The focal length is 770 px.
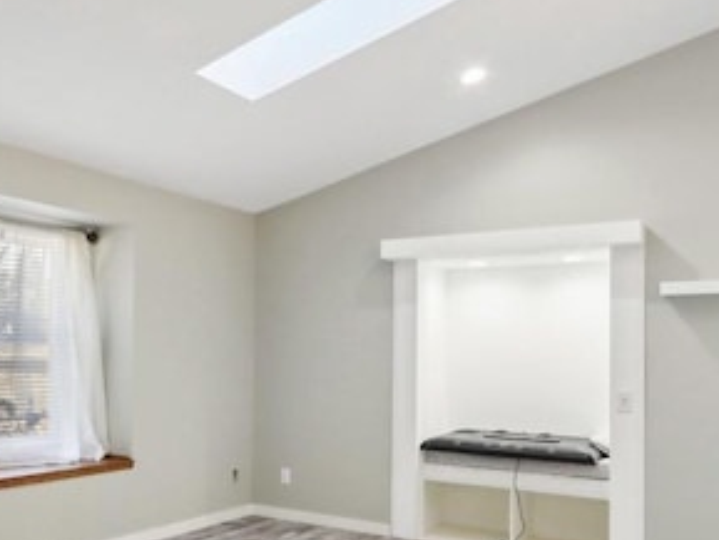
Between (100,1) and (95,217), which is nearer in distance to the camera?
(100,1)

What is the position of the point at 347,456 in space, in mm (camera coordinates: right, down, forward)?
(-116, 1377, 5666)

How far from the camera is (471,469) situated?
528 cm

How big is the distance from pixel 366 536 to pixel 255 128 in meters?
2.91

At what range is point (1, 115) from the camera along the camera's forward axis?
3734 millimetres

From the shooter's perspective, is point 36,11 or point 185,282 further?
point 185,282

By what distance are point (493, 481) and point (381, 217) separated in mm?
1961

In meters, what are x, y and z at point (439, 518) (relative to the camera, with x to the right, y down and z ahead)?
(0.55, 1.85, 5.80)

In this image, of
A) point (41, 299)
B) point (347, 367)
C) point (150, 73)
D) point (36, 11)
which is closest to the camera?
point (36, 11)

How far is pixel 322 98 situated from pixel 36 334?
7.50 feet

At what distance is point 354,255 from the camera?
579 centimetres

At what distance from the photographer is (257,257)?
619 cm

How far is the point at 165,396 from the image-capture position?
5.16 meters

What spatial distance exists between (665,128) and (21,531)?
4391mm

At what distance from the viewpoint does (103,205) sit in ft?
15.5

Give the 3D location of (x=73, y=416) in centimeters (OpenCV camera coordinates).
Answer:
(-184, 94, 466)

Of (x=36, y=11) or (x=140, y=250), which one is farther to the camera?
(x=140, y=250)

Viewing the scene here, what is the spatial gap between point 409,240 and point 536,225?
31.6 inches

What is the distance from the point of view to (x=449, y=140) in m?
5.56

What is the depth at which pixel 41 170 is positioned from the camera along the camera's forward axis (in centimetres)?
427

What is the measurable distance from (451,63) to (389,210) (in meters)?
1.43

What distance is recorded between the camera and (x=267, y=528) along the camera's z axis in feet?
18.0

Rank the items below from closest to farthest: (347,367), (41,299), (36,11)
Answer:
1. (36,11)
2. (41,299)
3. (347,367)
